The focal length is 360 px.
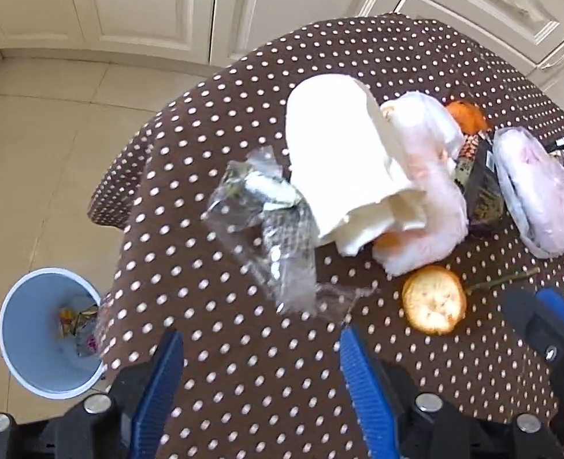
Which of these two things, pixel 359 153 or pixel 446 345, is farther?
pixel 446 345

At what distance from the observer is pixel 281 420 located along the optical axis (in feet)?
0.568

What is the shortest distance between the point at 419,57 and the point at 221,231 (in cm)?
23.5

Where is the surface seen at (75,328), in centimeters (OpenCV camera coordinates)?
(-49.5, 23.6, 72.8)

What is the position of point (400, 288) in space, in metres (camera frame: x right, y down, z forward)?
(0.073, 0.036, 0.209)

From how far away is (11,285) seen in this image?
2.454 feet

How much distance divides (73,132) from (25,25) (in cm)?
42.1

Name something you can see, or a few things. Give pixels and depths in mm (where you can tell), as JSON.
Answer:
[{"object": "polka-dot desk", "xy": [258, 436], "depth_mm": 168}, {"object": "clear wrapper", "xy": [263, 227]}]

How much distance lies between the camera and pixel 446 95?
0.267 meters

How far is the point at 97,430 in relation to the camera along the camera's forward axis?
0.064 meters

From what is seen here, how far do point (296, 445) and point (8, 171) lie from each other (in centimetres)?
109.7

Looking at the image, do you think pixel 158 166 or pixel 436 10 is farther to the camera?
pixel 436 10

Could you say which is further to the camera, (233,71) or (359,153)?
(233,71)

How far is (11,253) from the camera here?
770 millimetres

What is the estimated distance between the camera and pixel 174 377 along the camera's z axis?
102 millimetres

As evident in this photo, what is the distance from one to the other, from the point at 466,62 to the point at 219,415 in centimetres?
36.1

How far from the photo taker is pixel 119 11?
2.494 ft

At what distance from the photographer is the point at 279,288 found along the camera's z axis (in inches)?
6.97
